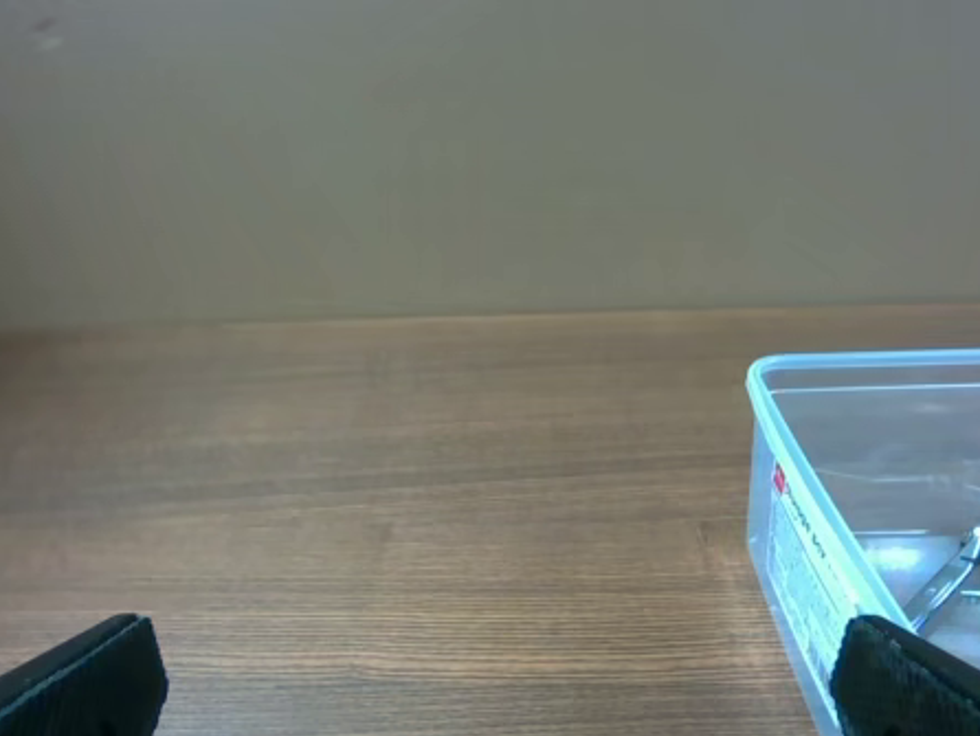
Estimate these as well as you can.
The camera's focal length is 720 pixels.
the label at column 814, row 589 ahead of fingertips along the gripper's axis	12.7 cm
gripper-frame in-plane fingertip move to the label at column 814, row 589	11.0 cm to the right, then 10.0 cm down
